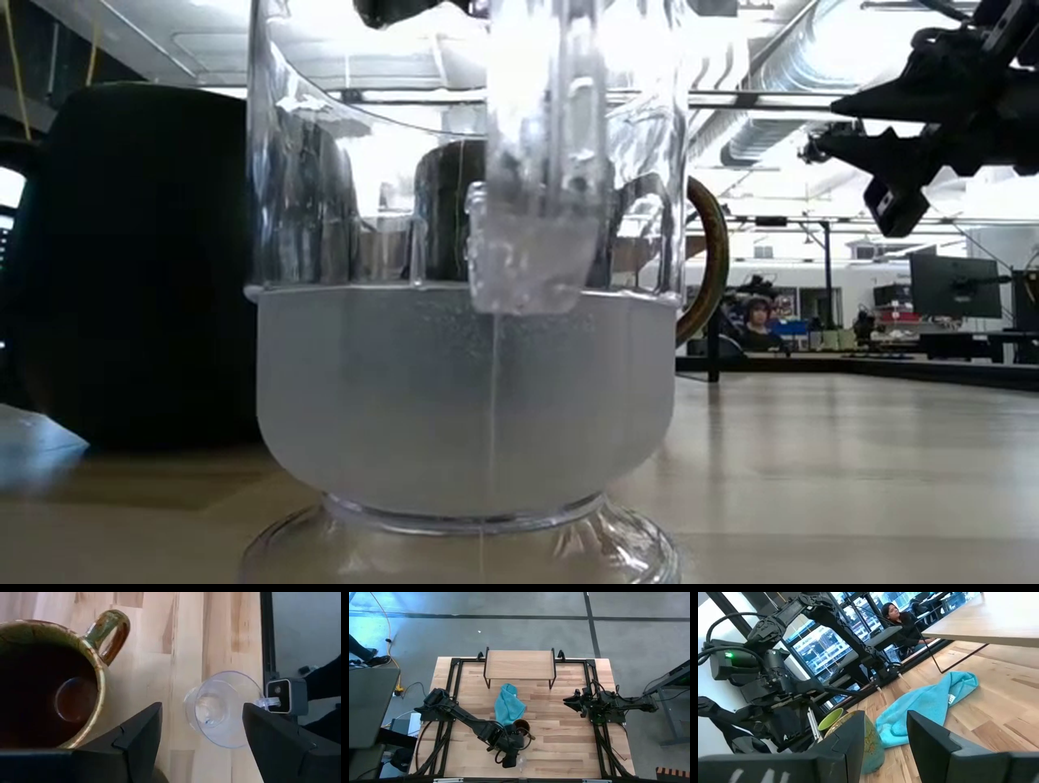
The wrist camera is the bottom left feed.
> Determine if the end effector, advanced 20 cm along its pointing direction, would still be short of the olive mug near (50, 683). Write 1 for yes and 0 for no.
0
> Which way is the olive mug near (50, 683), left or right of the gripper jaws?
left
